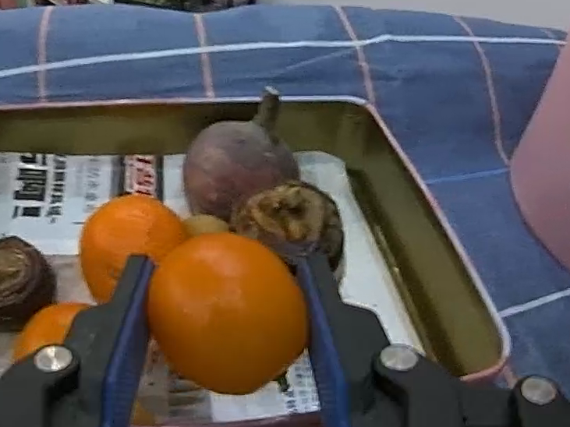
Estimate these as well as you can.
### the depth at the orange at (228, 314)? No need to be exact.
Approx. 9 cm

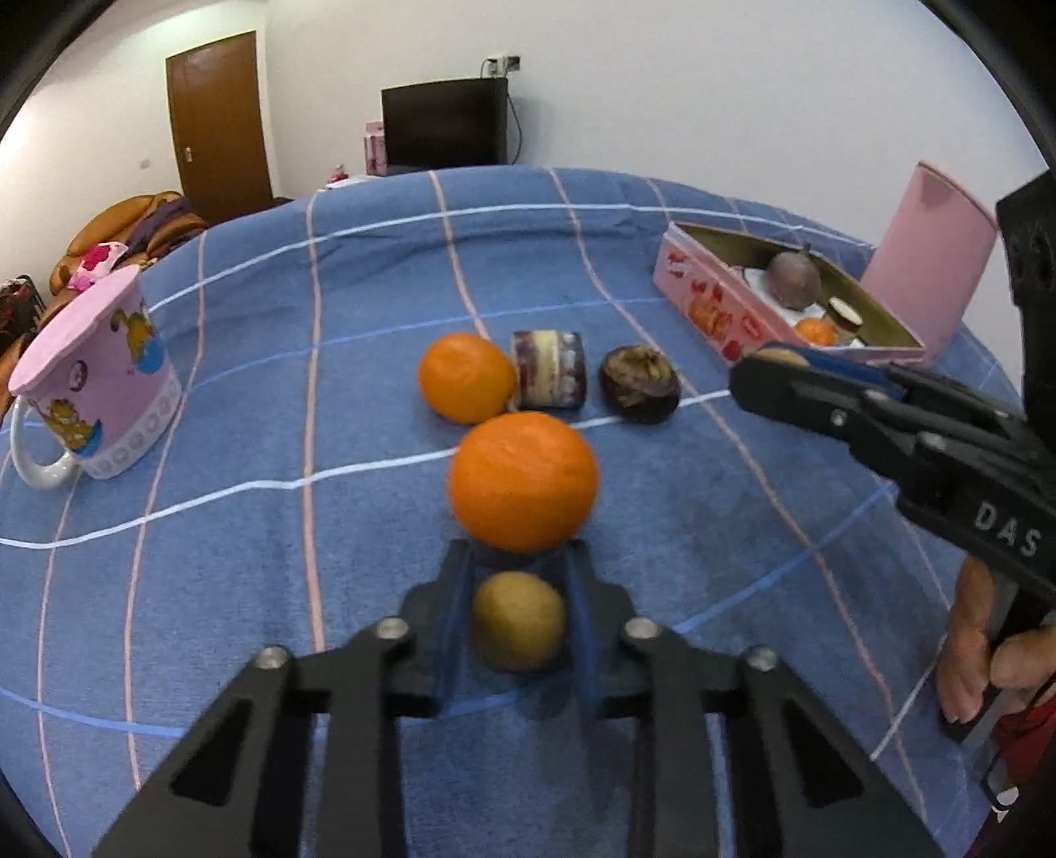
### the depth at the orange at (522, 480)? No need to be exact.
Approx. 11 cm

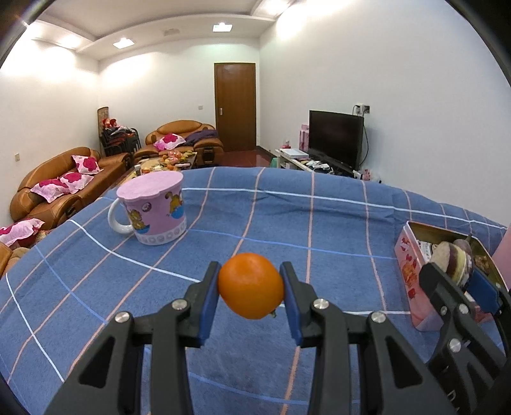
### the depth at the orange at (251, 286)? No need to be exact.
Approx. 9 cm

